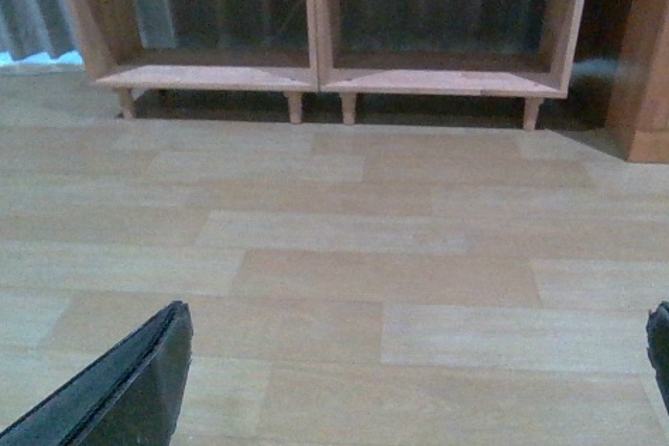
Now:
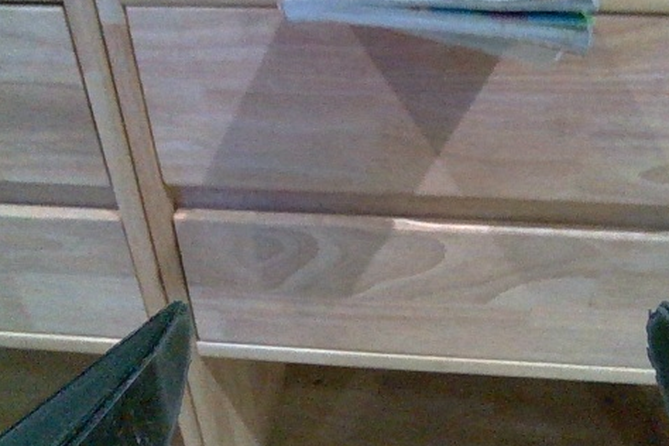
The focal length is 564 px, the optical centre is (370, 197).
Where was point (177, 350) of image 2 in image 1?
on the gripper
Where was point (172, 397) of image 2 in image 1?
on the gripper
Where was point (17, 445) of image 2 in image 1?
on the gripper
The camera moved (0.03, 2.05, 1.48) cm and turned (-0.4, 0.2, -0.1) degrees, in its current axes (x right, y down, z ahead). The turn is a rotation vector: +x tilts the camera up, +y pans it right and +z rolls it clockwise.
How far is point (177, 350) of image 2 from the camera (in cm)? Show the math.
In image 1: it moves with the camera, so can't triangulate
Depth by eye ≈ 9.4 cm
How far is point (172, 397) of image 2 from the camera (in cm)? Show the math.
In image 1: it moves with the camera, so can't triangulate
Depth by eye ≈ 9.3 cm
